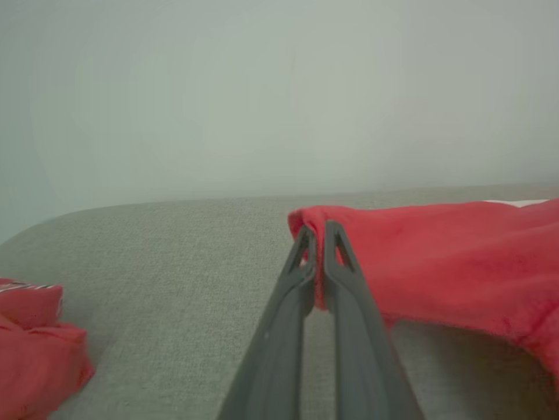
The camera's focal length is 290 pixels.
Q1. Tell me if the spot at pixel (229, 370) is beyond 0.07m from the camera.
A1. Yep

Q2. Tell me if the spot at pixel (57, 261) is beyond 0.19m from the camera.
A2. Yep

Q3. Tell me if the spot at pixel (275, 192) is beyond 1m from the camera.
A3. Nope

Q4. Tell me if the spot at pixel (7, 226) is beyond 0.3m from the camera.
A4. Yep

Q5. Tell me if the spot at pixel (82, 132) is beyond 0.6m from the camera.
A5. Nope

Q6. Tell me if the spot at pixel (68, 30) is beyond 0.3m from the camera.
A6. Yep

